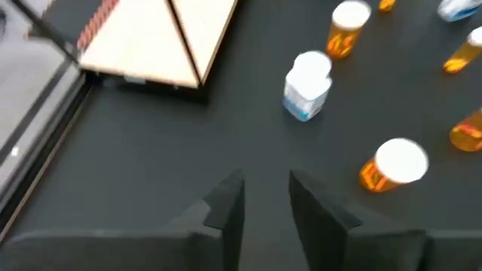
What's the distance from the claw tips to the white bottle at x=309, y=80? Measure in cm. -> 19.8
From the jaws, how far left or right is the white cap at x=401, y=156? Measure in cm. Positive means left. -> -14.9
gripper pushed 27 centimetres where it points... still short of the white cap at x=401, y=156? -> No
